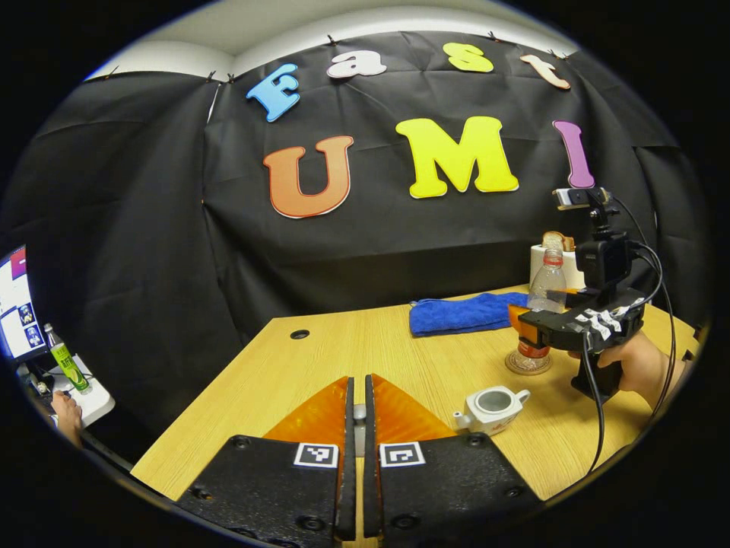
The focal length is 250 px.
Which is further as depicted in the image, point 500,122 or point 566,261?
point 500,122

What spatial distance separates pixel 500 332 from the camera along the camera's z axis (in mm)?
450

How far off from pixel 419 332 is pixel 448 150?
57.3 centimetres

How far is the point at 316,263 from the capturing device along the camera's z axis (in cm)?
70.8

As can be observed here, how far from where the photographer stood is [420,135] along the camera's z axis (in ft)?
1.938

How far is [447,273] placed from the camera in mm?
672

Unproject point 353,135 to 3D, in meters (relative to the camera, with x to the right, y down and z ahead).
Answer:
(-0.034, -0.494, 0.643)

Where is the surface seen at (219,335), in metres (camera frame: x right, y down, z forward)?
(-0.504, 0.240, 0.700)

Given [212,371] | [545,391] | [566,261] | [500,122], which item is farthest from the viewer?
[212,371]

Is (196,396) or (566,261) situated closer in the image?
(566,261)

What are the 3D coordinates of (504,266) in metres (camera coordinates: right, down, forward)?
(0.423, -0.026, 0.643)

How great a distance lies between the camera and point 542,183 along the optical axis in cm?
54.2

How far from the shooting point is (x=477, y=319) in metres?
0.483

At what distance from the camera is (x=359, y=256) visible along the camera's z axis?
684 millimetres

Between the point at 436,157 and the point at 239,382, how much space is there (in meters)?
0.795

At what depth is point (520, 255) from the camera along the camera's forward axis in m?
0.622

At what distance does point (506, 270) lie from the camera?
2.119 ft

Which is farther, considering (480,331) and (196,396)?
(196,396)

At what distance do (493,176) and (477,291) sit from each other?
0.395 metres

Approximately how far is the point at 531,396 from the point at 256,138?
1.076 meters

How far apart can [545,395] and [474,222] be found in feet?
1.765

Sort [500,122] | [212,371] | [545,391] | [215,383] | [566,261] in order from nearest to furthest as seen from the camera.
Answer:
[545,391] < [215,383] < [566,261] < [500,122] < [212,371]

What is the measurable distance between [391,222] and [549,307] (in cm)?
49.7
